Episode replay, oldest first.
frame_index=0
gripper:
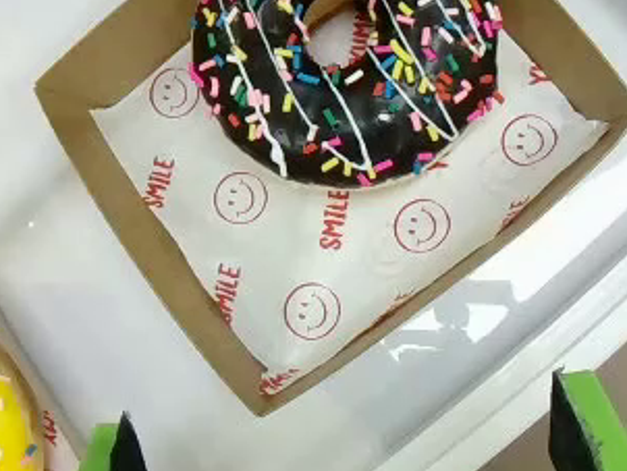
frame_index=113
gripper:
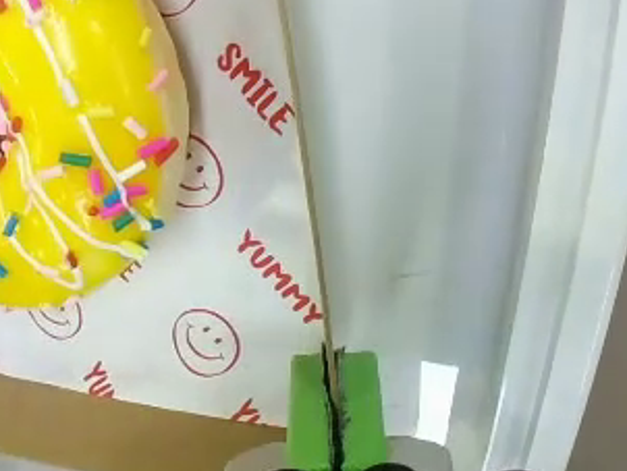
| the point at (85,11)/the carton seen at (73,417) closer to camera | The point at (85,11). |
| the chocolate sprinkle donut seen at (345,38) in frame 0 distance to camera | 222mm. |
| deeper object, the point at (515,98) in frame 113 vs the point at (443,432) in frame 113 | The point at (443,432) in frame 113. |
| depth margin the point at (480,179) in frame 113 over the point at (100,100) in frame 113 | 25mm. |
